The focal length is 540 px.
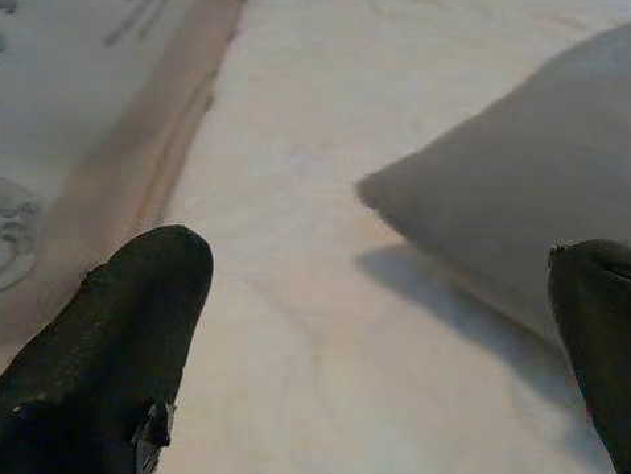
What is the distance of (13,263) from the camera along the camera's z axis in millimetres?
360

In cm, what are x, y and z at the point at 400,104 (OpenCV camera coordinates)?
(9.9, -15.4, 62.9)

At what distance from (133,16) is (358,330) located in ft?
1.537

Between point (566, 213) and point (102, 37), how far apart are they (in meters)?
0.476

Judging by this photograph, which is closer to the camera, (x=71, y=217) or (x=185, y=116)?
(x=71, y=217)

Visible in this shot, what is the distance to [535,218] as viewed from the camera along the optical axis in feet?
0.918

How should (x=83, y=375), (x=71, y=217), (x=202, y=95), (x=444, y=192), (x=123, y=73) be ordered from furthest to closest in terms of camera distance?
(x=202, y=95), (x=123, y=73), (x=71, y=217), (x=444, y=192), (x=83, y=375)

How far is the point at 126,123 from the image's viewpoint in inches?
21.89

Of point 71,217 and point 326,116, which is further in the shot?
point 326,116

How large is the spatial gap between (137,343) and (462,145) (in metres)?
0.289

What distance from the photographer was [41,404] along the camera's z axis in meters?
0.059

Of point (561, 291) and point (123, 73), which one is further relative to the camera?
point (123, 73)

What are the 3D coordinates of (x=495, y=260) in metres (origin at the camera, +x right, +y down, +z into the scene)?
(0.098, 0.013, 0.294)

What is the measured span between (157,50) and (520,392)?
0.566 meters

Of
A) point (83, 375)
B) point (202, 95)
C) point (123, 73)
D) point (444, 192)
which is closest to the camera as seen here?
point (83, 375)

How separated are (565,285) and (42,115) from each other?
434mm

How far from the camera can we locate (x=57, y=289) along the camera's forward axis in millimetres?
397

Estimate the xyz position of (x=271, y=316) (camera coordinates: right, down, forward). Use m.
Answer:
(-0.032, 0.057, 0.397)

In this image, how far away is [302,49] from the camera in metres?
0.802

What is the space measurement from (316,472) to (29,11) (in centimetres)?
41.4

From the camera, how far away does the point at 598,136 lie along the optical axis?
11.20 inches

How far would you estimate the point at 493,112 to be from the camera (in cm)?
33.7

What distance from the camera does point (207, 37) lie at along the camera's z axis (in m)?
0.812
